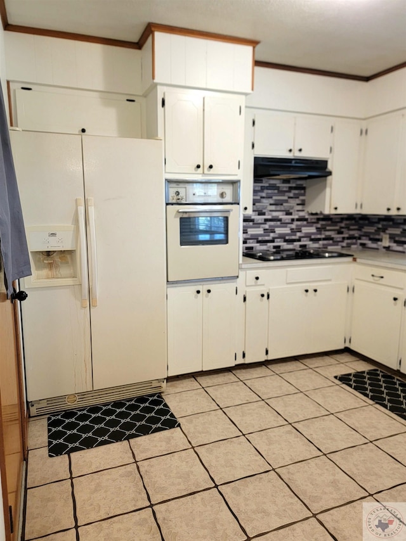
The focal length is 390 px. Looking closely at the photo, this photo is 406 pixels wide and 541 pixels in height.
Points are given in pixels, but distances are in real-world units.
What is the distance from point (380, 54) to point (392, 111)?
51 cm

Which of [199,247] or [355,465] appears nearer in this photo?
[355,465]

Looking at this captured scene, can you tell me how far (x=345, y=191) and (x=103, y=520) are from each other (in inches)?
128

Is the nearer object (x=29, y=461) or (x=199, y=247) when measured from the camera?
(x=29, y=461)

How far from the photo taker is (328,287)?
11.4ft

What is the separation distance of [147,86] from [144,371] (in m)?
2.04

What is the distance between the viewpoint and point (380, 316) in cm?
327

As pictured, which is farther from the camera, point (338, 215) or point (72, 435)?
point (338, 215)

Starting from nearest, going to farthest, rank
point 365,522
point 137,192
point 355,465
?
point 365,522
point 355,465
point 137,192

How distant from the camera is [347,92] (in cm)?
357

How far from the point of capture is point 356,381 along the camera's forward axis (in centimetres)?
306

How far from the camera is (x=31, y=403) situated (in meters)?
2.54

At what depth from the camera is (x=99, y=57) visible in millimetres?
2801

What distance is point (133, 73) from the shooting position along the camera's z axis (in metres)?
2.91

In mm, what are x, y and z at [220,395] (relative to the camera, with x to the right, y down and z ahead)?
(126, 908, 2844)

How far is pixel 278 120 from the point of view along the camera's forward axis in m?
3.35

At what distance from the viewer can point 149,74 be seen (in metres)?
2.73

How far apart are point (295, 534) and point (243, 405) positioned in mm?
1077

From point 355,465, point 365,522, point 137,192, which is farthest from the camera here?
point 137,192

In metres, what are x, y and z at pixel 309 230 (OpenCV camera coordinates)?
(1.08, -0.40, 3.98)

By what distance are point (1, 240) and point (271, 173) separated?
2.43 meters

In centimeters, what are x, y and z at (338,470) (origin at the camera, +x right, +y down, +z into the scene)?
(71, 104, 205)

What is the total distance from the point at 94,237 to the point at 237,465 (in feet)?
5.15
